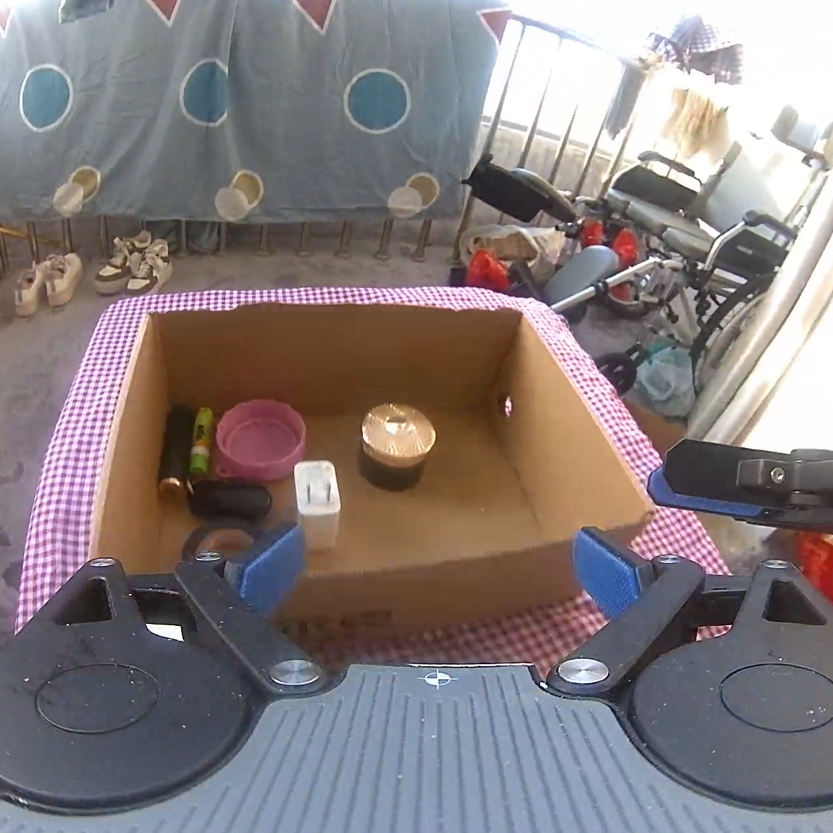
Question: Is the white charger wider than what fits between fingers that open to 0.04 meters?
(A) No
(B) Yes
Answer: (A) No

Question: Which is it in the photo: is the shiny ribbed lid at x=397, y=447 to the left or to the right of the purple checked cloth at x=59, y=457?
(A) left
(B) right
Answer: (B) right

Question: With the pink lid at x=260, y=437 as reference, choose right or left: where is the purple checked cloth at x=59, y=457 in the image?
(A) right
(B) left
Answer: (B) left

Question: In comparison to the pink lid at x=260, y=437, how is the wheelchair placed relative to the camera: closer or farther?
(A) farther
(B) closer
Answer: (A) farther

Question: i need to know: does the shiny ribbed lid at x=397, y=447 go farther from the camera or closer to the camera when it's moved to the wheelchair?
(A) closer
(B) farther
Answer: (B) farther

